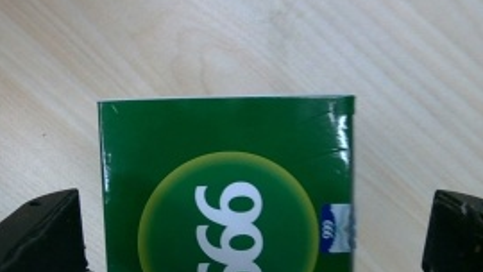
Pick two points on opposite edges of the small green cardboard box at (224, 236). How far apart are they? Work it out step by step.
True span: about 7.4 cm
Edges: (107, 240), (353, 232)
Span in the image = sqrt((353 - 107)^2 + (240 - 232)^2) = 246 px
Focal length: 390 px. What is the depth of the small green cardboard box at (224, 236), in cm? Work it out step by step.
Depth = focal length * true span / span in the image = 390 * 7.4 / 246 = 11.7 cm
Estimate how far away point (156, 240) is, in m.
0.114
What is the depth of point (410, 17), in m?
0.189
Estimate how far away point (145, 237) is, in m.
0.114
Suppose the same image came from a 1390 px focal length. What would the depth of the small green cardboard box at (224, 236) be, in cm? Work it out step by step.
Depth = focal length * true span / span in the image = 1390 * 7.4 / 246 = 41.8 cm
